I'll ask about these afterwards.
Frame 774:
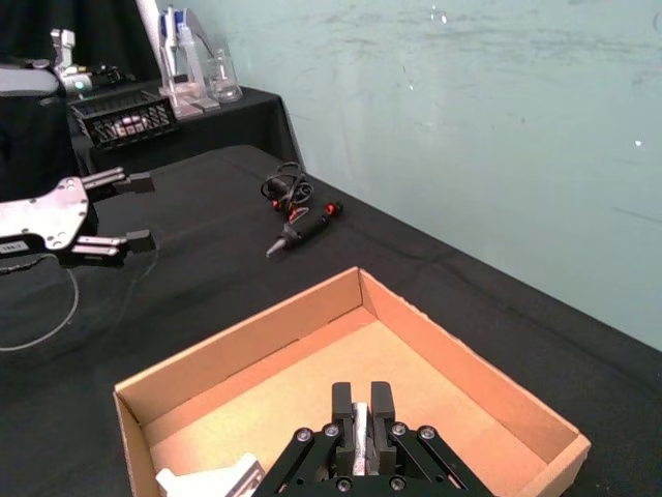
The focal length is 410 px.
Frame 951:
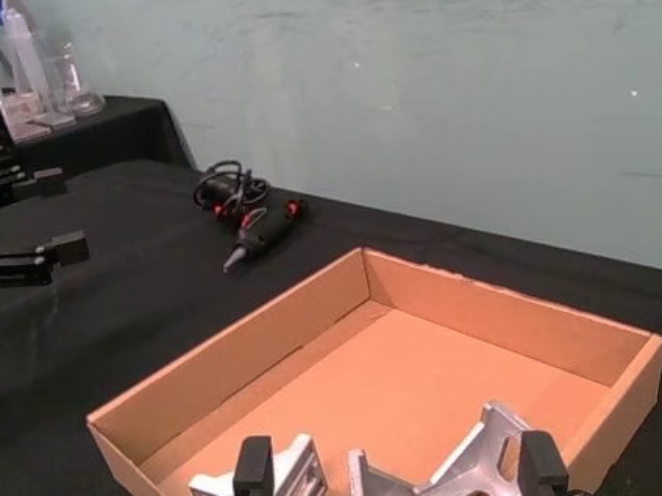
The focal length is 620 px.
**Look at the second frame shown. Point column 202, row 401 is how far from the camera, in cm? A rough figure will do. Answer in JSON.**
{"result_cm": 35}

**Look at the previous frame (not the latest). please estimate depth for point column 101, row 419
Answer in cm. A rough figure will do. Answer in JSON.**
{"result_cm": 30}

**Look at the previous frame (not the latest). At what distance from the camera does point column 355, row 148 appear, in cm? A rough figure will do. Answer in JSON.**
{"result_cm": 103}

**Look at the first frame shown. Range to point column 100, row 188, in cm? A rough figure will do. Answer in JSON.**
{"result_cm": 38}

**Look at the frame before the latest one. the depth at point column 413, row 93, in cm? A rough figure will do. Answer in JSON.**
{"result_cm": 78}

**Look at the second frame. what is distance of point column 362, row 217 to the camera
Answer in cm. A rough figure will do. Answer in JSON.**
{"result_cm": 57}

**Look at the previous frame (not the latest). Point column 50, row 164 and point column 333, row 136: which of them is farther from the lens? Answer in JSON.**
{"result": "point column 50, row 164"}

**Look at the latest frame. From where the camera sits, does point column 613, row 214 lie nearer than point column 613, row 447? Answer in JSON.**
{"result": false}

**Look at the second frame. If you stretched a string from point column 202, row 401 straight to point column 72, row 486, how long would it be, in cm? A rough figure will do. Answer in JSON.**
{"result_cm": 8}

